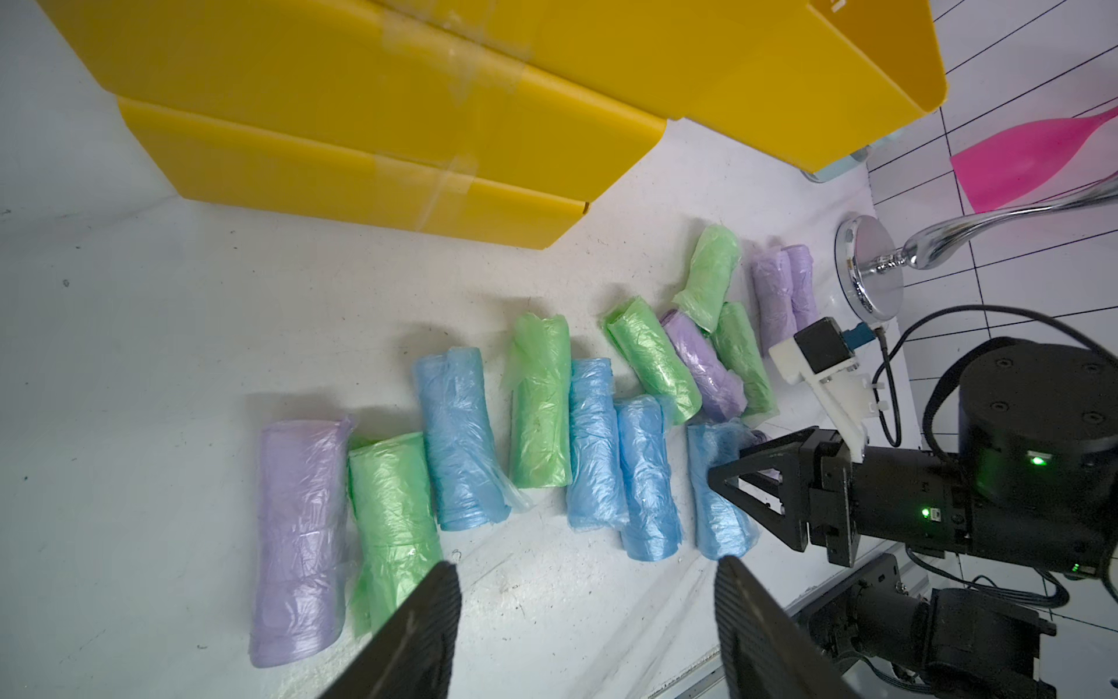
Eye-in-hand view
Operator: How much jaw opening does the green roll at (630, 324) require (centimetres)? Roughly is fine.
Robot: About 4cm.
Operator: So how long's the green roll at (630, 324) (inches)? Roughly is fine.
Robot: About 4in.
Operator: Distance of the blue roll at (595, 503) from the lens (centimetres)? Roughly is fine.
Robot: About 27cm.
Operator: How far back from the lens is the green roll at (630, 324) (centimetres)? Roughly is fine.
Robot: About 31cm.
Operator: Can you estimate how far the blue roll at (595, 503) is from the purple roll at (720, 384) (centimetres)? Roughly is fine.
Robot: About 15cm.
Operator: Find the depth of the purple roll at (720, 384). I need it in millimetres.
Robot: About 344mm.
